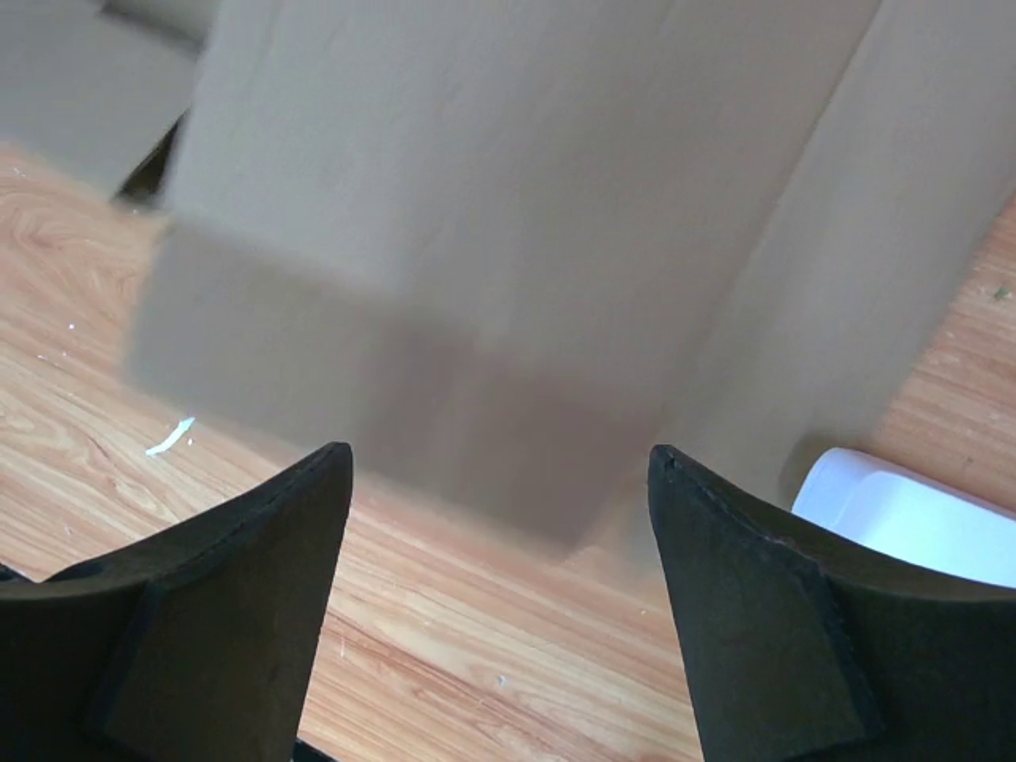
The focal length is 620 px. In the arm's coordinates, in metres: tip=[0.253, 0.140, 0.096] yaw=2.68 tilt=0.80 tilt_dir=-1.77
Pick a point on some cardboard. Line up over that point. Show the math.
Cardboard: at (526, 191)
Spot straight below the gripper: (546, 406)
Offset right in the image ~ -0.007 m
Offset up in the image ~ 0.078 m
Image right, in the arm's axes = (cos(yaw), sin(yaw)) = (cos(2.68), sin(2.68)) = (-0.895, 0.445)
Image up, in the arm's axes = (-sin(yaw), cos(yaw)) = (-0.445, -0.895)
Move = offset right * image right + offset up * image up = -0.007 * (-0.895, 0.445) + 0.078 * (-0.445, -0.895) = (-0.028, -0.073) m
Goal = tip + move = (0.253, 0.140) + (-0.028, -0.073) = (0.225, 0.067) m
Distance to move = sqrt((-0.028)**2 + (-0.073)**2) = 0.078 m
Already lined up (within 0.02 m)? 0.078 >= 0.02, so no
